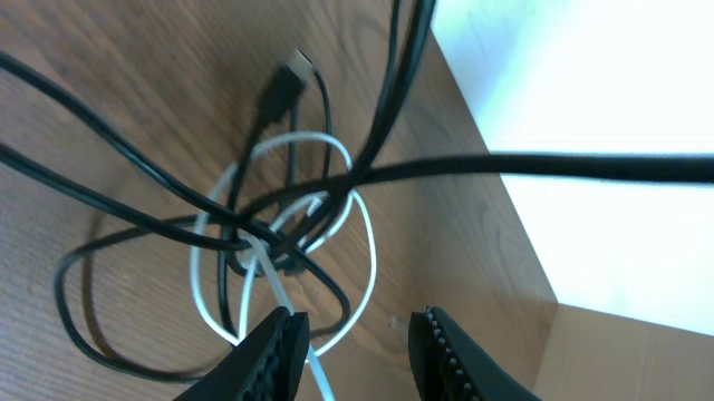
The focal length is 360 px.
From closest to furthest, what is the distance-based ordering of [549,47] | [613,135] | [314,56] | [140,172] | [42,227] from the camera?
[42,227] < [140,172] < [314,56] < [549,47] < [613,135]

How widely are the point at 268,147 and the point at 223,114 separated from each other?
0.044 metres

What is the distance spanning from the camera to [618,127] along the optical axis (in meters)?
0.429

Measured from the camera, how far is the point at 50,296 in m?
0.205

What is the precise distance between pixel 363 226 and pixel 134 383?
22.9 cm

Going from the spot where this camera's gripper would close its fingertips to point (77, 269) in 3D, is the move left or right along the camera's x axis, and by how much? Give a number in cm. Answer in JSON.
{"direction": "left", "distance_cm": 16.7}

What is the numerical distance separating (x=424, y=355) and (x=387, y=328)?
0.369m

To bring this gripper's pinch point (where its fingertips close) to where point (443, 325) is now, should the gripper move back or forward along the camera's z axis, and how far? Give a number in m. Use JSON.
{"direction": "back", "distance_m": 0.019}

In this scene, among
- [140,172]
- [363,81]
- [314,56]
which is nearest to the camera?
[140,172]

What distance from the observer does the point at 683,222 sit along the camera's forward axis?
0.493m

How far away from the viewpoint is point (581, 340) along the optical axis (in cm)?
77.8

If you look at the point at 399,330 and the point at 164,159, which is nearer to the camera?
the point at 164,159

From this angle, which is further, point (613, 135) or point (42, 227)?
point (613, 135)

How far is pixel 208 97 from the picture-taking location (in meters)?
0.262

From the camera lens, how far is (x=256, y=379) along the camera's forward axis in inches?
2.38

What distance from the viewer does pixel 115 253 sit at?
0.226 meters

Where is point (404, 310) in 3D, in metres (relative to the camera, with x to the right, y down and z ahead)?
(0.054, 0.132, 0.437)

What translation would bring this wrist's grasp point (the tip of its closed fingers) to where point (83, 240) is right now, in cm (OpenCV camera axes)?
(-16.4, -1.0, 11.9)

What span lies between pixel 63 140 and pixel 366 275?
10.99 inches

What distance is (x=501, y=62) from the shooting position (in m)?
0.438

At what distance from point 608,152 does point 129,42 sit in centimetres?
52.2

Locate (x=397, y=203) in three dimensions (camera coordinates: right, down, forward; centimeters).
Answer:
(4.4, 0.3, 41.8)

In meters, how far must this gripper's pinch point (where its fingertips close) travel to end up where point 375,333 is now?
0.329

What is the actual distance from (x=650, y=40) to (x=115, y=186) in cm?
47.0

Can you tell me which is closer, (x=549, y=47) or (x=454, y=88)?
(x=549, y=47)

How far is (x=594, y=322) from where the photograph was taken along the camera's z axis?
0.788 metres

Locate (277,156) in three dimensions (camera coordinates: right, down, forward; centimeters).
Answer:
(-6.9, -3.7, 30.4)
